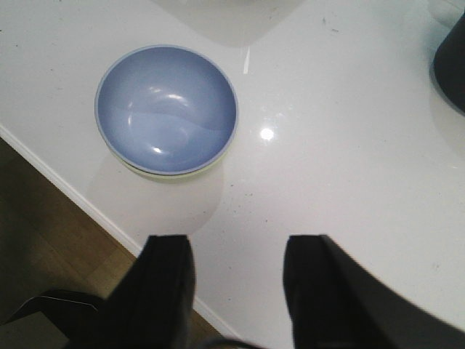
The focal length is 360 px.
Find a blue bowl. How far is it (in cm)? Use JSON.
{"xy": [167, 103], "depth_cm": 39.8}
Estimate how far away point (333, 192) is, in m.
0.397
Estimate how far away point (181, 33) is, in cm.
48.4
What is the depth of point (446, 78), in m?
0.462
